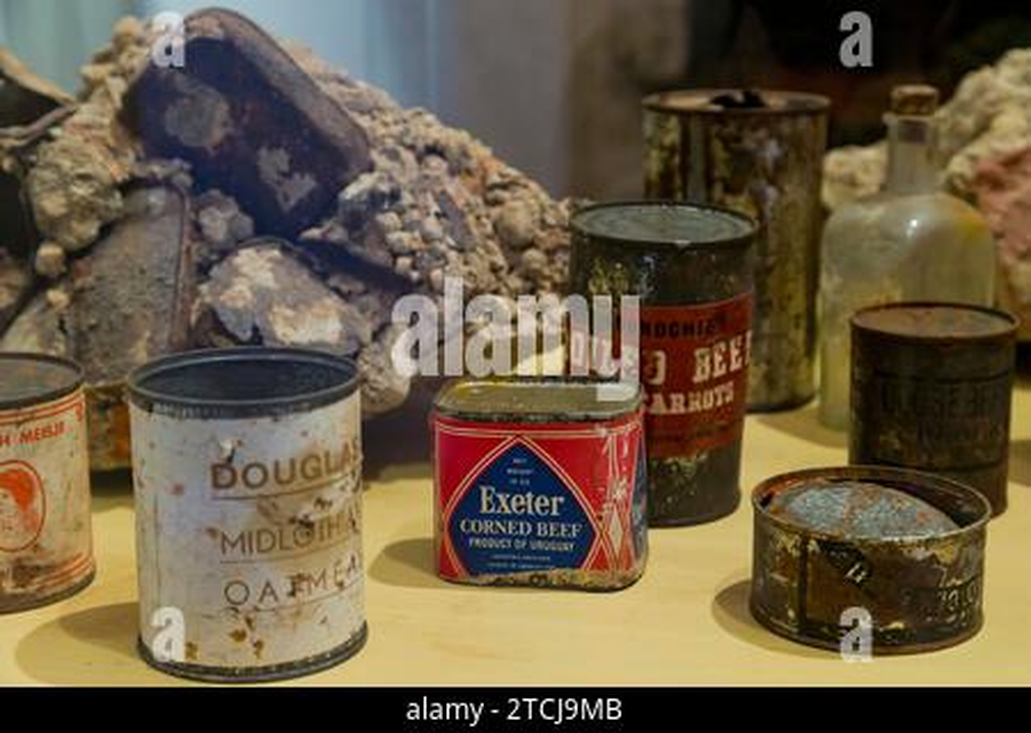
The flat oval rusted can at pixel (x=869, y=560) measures 0.085 metres across.
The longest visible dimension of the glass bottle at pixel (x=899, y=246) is 0.166 metres.
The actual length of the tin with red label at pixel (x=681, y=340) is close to 0.135 metres.
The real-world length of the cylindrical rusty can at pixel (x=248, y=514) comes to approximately 0.120 metres.
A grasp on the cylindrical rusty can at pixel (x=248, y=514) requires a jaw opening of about 0.080 metres.
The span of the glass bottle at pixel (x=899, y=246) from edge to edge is 0.081 metres.
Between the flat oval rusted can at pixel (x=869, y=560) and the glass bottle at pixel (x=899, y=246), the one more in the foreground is the flat oval rusted can.
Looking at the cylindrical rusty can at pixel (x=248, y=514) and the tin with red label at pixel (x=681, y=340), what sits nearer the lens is the cylindrical rusty can.
